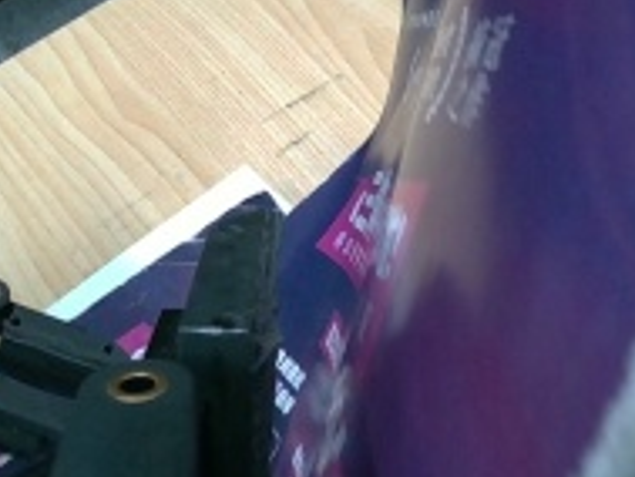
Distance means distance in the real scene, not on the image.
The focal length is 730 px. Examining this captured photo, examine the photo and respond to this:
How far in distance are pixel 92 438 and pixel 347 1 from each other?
0.326 meters

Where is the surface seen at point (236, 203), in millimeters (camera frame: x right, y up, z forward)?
(-30, 13, 273)

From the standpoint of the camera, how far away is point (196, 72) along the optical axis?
1.153 ft

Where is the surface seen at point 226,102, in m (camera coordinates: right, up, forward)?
(-0.042, 0.063, 0.334)

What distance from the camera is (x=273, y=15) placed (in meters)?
0.364

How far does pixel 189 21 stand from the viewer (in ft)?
1.233

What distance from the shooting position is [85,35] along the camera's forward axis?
1.277ft

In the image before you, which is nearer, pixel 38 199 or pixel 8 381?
pixel 8 381

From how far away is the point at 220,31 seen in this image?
366 millimetres

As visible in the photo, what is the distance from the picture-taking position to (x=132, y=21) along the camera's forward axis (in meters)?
0.387

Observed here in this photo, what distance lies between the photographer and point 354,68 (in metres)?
0.329

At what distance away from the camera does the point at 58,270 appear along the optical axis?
0.297 m

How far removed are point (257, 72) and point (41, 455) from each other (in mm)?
205

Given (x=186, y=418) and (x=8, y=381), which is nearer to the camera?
(x=186, y=418)

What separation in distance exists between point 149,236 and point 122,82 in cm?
12.2

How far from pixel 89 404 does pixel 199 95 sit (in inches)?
11.28

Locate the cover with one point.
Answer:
(596,156)
